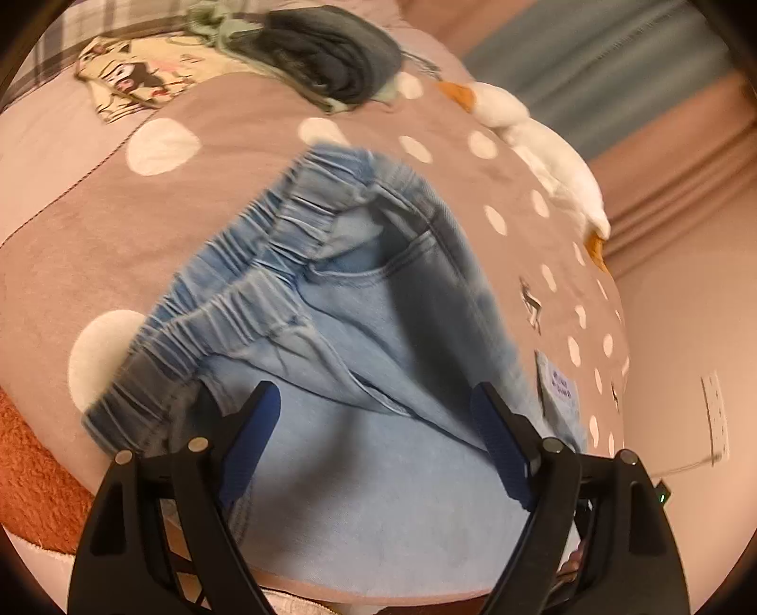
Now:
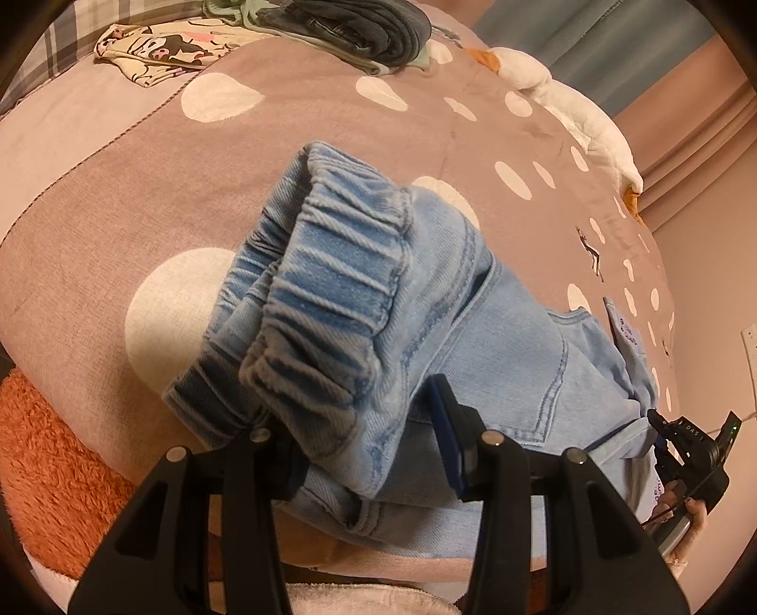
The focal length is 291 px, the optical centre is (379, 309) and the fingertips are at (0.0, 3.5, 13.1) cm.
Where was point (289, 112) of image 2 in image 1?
[217, 168]
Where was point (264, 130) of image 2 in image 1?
[190, 188]
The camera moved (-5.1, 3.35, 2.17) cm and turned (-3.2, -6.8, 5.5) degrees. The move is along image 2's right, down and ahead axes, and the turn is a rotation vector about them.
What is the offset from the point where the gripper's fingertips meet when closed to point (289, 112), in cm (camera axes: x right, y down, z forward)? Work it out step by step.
Match in image 1: (217, 168)
Lens distortion: too large to triangulate
Depth by eye ≈ 17.3 cm
Right of the camera ≈ -6.7 cm
Down from the camera ≈ -14.6 cm
Offset = (right, down, depth) − fingertips = (-6.7, -14.6, 17.3) − (0.0, 3.5, 13.1) = (-6.7, -18.1, 4.2) cm
Is that point where the fingertips would close? no
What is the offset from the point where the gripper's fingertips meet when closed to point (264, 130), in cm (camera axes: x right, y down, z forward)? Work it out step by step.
Match in image 1: (190, 188)
Lens distortion: too large to triangulate
Depth by eye ≈ 15.4 cm
Right of the camera ≈ -7.6 cm
Down from the camera ≈ -11.7 cm
Offset = (right, down, depth) − fingertips = (-7.6, -11.7, 15.4) − (0.0, 3.5, 13.1) = (-7.6, -15.2, 2.3) cm
Is that point where the fingertips would close? no
